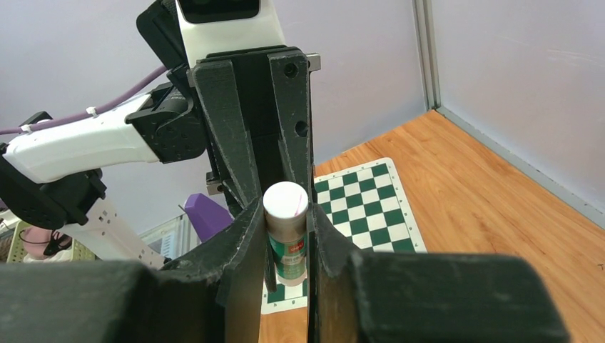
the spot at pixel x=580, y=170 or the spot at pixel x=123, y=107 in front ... The spot at pixel x=123, y=107.
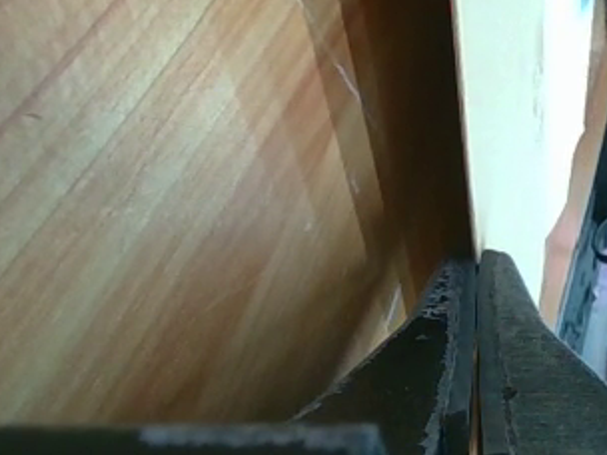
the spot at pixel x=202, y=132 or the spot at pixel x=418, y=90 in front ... The spot at pixel x=202, y=132.
